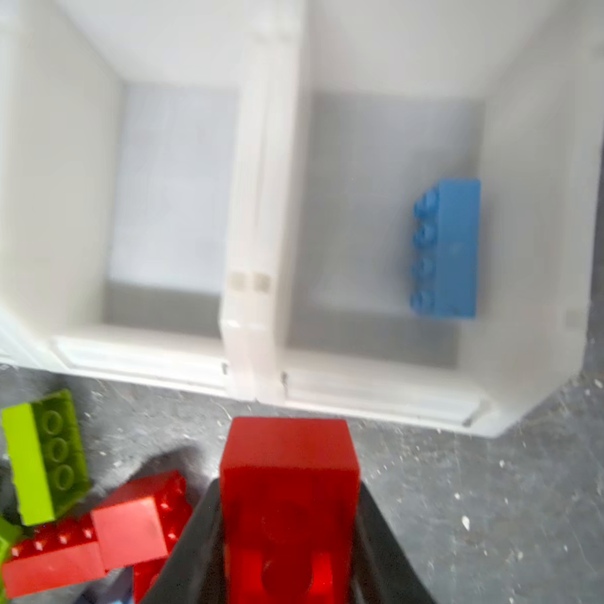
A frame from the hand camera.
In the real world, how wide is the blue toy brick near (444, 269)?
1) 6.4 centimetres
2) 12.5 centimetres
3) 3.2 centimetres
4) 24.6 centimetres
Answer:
3
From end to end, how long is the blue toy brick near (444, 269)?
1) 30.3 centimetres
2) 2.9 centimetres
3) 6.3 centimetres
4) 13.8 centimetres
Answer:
3
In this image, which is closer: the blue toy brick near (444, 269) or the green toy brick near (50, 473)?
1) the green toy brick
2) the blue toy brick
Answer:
2
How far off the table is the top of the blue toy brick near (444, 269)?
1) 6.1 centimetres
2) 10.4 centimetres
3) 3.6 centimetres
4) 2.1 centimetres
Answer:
3
